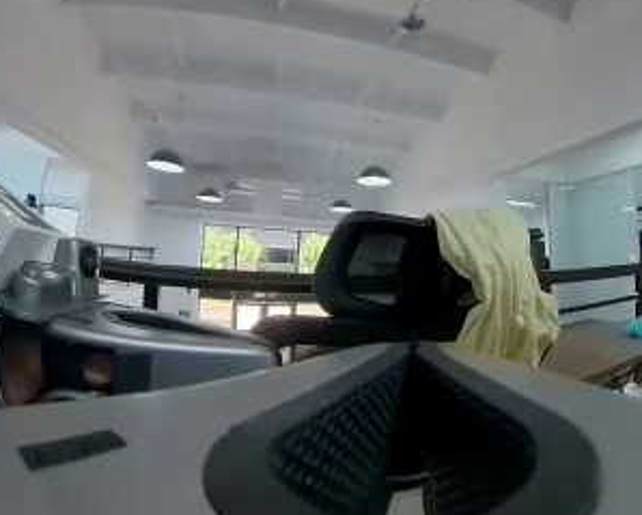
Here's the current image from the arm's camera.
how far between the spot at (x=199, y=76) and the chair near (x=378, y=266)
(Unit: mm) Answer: roughly 4948 millimetres
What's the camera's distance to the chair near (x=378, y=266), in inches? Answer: The depth is 17.6 inches.
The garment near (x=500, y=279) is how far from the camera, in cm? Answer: That's 27.8 centimetres.
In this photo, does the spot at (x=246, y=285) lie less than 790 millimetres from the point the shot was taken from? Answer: No.
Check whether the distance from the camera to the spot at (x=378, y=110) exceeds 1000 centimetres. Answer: No.
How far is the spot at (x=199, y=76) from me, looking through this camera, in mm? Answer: Depth: 4272 millimetres.
